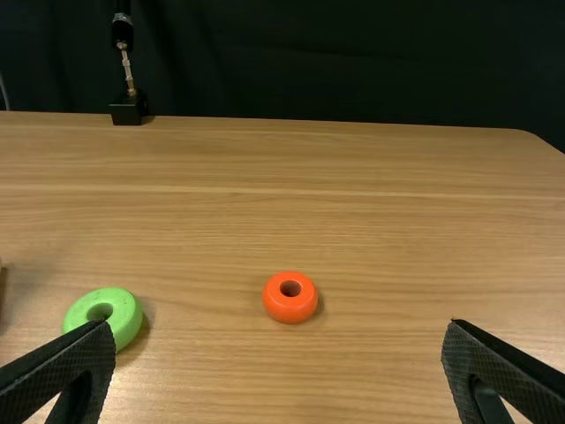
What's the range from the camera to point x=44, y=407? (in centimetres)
Close to 21.1 centimetres.
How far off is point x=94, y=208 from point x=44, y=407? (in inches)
It comes to 8.5 inches.
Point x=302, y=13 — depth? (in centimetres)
Close to 60.8 centimetres.
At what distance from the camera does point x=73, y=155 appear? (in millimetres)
I'd say 471 millimetres.
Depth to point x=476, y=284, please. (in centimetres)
Its depth is about 30.7 centimetres.
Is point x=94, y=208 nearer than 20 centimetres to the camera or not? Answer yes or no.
no
